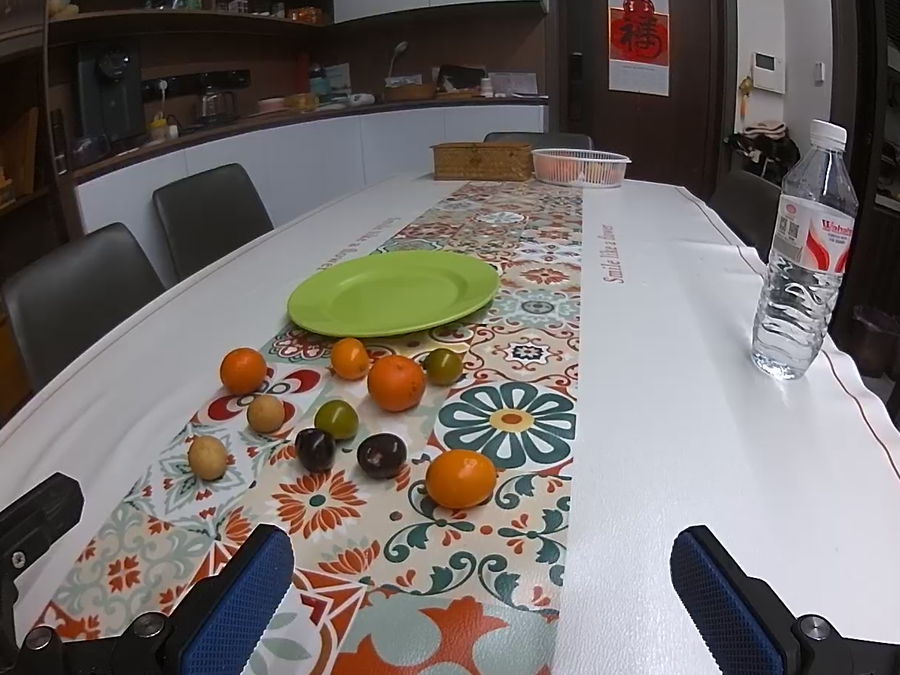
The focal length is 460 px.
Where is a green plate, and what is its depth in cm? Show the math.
Pixel: (382, 295)
Endpoints: (288, 311), (497, 276)
Size in the image = √((497 − 288)² + (311 − 276)²) = 212 px
Actual size ≈ 21.3 cm
Depth = focal length × actual size ÷ size in the image = 460 × 21.3 ÷ 212 = 46.2 cm
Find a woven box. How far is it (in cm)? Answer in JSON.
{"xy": [457, 160], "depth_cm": 109.1}
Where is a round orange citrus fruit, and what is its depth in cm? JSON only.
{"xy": [245, 369], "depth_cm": 32.2}
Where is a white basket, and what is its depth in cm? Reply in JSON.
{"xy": [564, 167], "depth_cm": 102.1}
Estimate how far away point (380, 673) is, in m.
0.164
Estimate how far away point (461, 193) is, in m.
0.957
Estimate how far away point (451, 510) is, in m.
0.241
